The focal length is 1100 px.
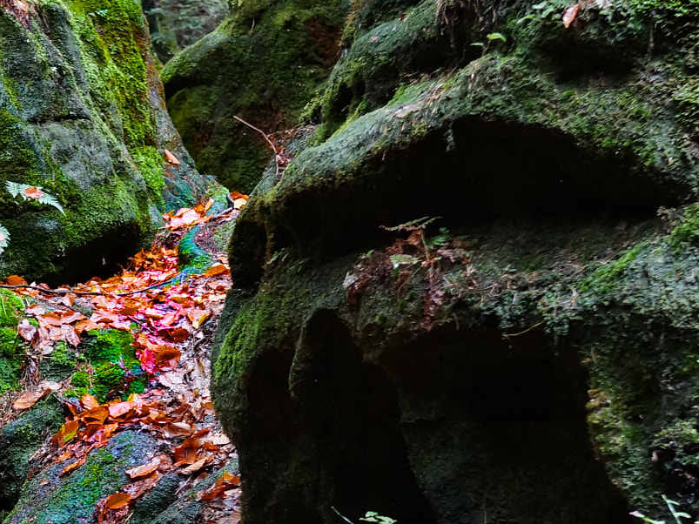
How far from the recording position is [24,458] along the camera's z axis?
5.86m

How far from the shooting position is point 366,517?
11.2 feet

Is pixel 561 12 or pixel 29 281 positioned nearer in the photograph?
pixel 561 12

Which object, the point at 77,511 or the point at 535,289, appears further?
the point at 77,511

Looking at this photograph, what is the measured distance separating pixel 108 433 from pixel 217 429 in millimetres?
624

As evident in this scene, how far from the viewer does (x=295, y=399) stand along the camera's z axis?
12.7 feet

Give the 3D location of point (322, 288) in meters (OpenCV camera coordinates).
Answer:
(-0.10, 0.09, 3.77)

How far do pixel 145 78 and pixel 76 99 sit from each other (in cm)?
160

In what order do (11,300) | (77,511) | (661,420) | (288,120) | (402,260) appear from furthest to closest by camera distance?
1. (288,120)
2. (11,300)
3. (77,511)
4. (402,260)
5. (661,420)

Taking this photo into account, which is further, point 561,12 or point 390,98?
point 390,98

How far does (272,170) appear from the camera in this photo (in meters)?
4.98

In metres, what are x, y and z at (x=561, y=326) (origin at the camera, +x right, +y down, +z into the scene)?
(0.57, 0.18, 3.06)

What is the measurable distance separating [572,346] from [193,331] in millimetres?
4072

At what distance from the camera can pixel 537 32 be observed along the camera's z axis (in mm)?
3325

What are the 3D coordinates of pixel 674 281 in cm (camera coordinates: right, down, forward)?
(82, 5, 290)

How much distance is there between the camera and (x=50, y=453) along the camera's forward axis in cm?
580

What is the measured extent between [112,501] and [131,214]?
3.24m

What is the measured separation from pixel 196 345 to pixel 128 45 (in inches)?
164

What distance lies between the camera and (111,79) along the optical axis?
926 centimetres

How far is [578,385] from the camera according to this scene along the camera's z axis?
3157 mm

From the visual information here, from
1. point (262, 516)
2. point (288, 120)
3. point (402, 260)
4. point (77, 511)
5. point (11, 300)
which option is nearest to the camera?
point (402, 260)

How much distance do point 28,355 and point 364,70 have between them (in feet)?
10.3

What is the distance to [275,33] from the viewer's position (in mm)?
10598
